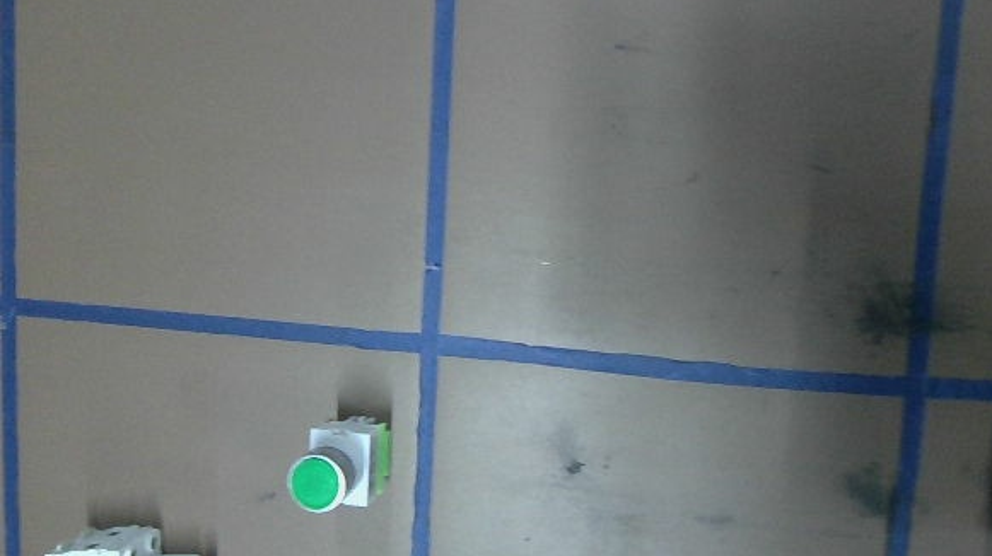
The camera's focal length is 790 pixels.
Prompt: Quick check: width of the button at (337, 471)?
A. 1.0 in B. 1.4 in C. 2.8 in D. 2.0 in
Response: A

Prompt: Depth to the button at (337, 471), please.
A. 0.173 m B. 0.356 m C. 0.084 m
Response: B

